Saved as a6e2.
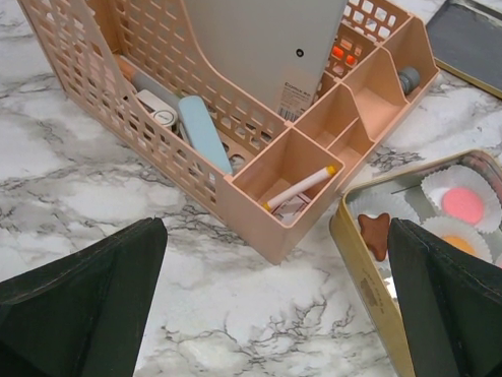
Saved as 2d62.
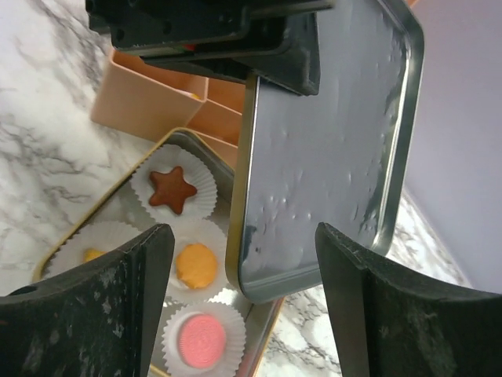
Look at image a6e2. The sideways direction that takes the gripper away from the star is left.
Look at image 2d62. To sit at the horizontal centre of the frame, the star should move right.
